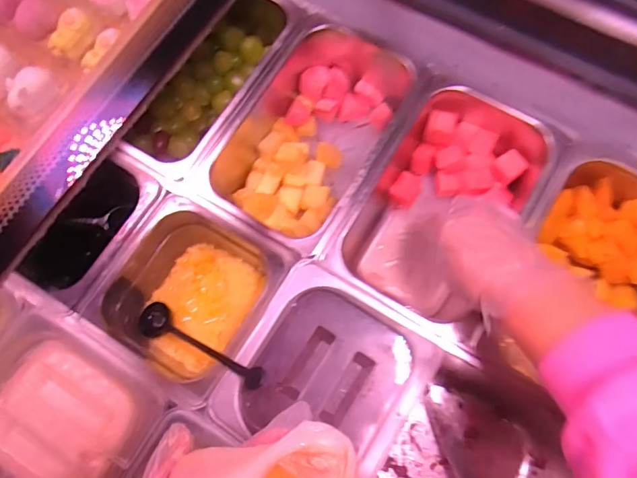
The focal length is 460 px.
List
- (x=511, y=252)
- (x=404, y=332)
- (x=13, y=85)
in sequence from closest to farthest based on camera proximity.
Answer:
1. (x=511, y=252)
2. (x=404, y=332)
3. (x=13, y=85)

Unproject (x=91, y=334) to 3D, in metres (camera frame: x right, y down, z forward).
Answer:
(-0.222, 0.094, 0.446)

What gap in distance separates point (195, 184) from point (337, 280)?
0.613 feet

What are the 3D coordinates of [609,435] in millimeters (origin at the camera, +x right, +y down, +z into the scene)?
(152, 103, 239)

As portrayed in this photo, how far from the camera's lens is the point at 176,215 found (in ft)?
1.59

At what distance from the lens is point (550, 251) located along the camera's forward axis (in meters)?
0.49

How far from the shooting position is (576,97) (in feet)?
1.62

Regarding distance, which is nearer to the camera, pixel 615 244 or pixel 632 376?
pixel 632 376

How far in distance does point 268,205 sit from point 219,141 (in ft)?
0.30

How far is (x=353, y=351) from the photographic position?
1.418 feet

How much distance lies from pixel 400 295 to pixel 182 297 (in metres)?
0.25

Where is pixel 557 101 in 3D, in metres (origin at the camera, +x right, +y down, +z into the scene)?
(0.263, -0.151, 0.503)

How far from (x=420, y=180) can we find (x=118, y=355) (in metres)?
0.38

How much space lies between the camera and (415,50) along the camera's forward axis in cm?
53.4

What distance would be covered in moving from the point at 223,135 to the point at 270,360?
0.25 metres

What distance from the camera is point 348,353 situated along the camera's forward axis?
1.417 ft

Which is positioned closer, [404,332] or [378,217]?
[404,332]

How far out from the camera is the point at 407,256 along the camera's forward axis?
54.8 cm

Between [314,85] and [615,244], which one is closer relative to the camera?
[615,244]

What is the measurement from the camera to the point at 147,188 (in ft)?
1.59

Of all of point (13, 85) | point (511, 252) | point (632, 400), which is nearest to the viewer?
point (632, 400)

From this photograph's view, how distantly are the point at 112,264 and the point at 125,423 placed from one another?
6.05 inches

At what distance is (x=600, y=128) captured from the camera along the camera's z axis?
1.617 ft
